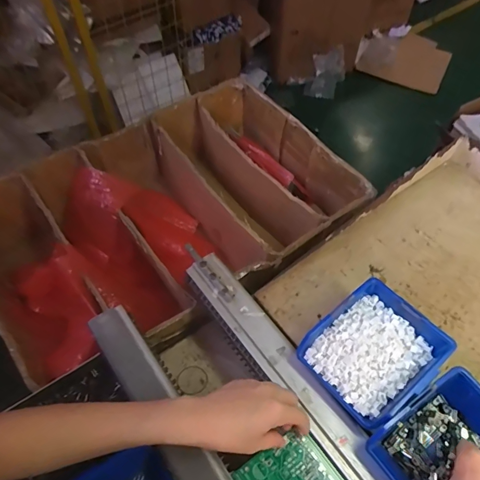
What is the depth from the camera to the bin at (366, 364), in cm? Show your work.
Opposite edges: (331, 396), (420, 313)
Real span across the line of sight ≈ 14.0 cm
Span in pixels = √((420 - 331)² + (396 - 313)²) = 122 px
Focal length ≈ 390 px
Distance = focal length · real span / span in pixels = 390 · 14.0 / 122 = 44.8 cm
